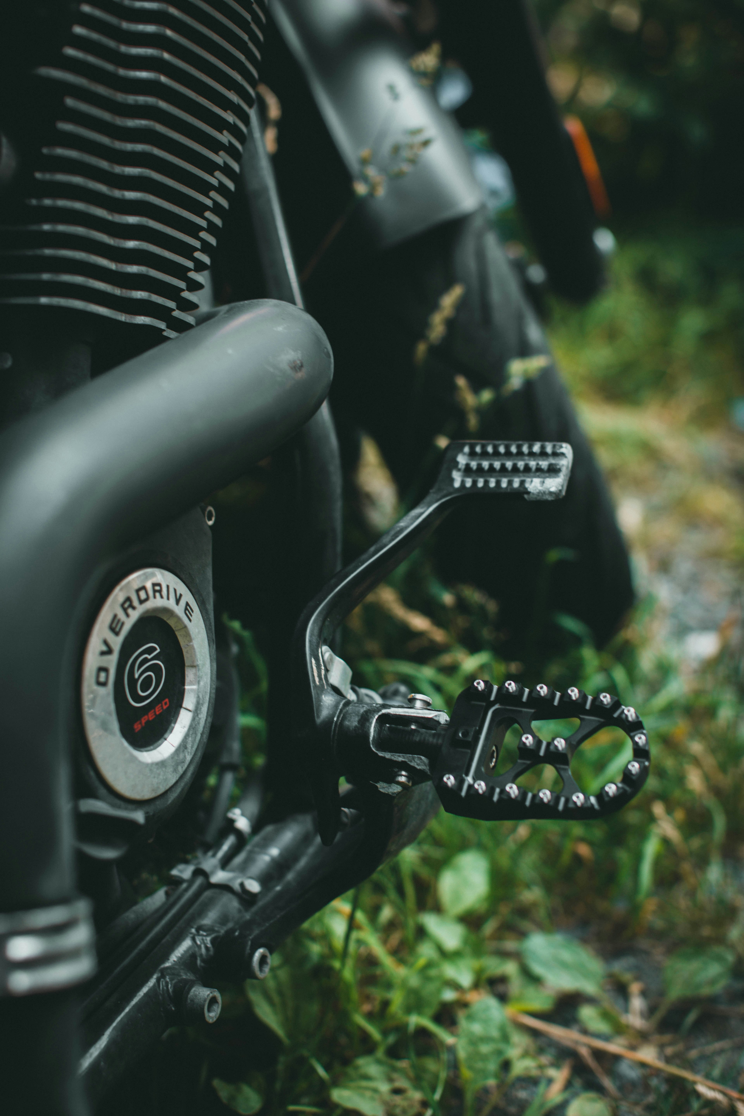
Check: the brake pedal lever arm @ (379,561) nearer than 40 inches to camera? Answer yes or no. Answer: Yes
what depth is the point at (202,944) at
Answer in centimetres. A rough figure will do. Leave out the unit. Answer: 50
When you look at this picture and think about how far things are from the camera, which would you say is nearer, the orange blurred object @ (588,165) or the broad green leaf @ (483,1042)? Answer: broad green leaf
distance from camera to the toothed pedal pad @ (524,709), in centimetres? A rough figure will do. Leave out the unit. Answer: 44
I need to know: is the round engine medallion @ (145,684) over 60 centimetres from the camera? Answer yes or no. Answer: No
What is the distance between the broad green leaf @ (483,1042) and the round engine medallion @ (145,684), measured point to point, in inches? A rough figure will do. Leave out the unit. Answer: 13
